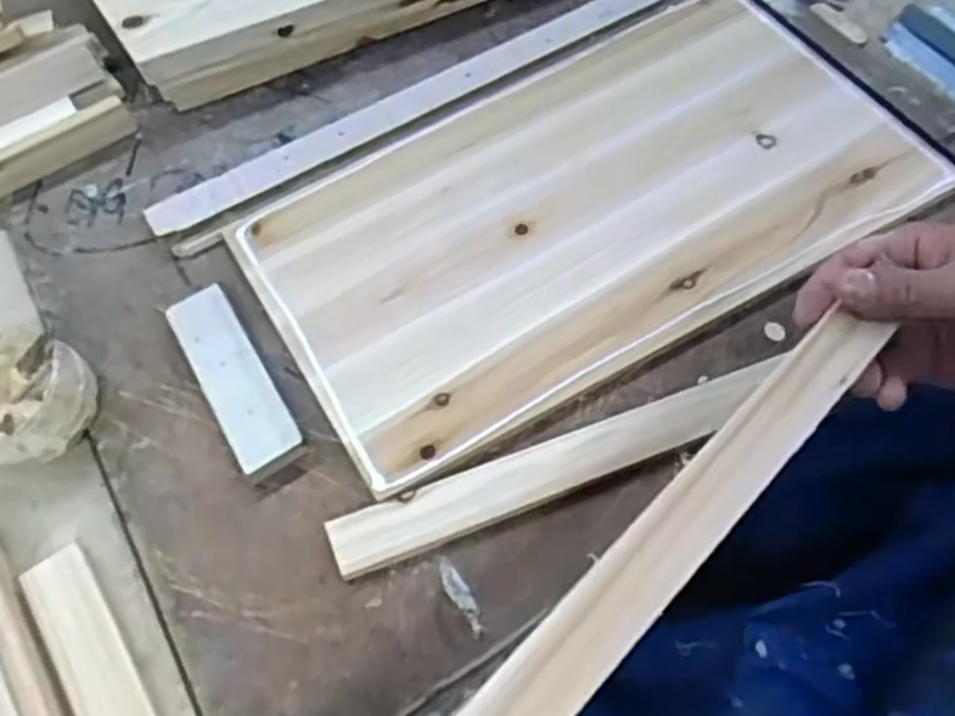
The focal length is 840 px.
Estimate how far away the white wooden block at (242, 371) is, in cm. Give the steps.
Edges: (192, 294), (279, 470)
True size ≈ 10.5 cm
Size in the image = sqrt((279 - 192)^2 + (470 - 294)^2) = 196 px
Depth = focal length * true size / size in the image = 840 * 10.5 / 196 = 45.0 cm
